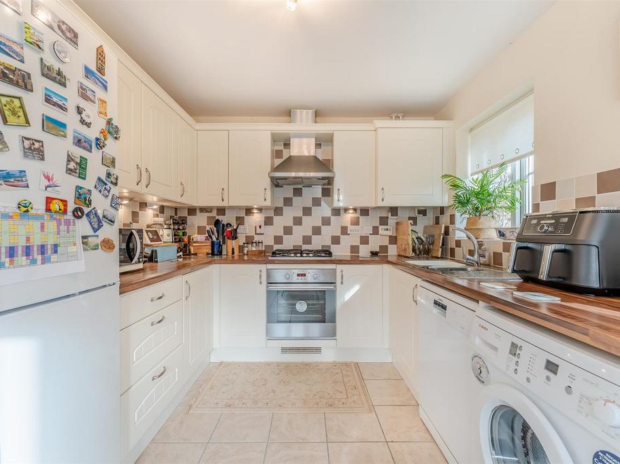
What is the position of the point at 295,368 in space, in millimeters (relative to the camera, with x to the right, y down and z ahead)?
(-133, 1203, 2287)

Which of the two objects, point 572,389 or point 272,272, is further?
point 272,272

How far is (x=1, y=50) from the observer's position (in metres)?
0.68

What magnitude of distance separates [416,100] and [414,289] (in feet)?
6.23

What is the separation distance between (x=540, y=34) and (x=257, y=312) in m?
2.82

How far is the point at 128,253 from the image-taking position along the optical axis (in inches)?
63.7

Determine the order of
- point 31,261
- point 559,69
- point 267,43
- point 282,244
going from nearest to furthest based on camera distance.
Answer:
point 31,261 < point 559,69 < point 267,43 < point 282,244

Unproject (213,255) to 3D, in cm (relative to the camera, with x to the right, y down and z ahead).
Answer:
(-103, 25, 277)

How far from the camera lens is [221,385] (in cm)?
204

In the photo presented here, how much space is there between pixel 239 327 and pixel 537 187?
2.49 meters

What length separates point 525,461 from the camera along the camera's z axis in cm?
86

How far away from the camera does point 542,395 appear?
70 centimetres

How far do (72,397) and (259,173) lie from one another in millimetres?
2144

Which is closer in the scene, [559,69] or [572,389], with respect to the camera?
[572,389]

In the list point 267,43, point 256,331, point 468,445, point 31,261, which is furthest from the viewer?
point 256,331

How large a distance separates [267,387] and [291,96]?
254cm

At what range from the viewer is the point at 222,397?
1.90m

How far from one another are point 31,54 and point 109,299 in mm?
861

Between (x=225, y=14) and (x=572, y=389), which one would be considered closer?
(x=572, y=389)

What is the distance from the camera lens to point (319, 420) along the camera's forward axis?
1.67 metres

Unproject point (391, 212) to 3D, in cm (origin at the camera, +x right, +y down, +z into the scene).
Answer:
(93, -23, 298)

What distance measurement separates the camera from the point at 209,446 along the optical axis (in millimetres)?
1472

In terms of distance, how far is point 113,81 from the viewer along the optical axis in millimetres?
1143
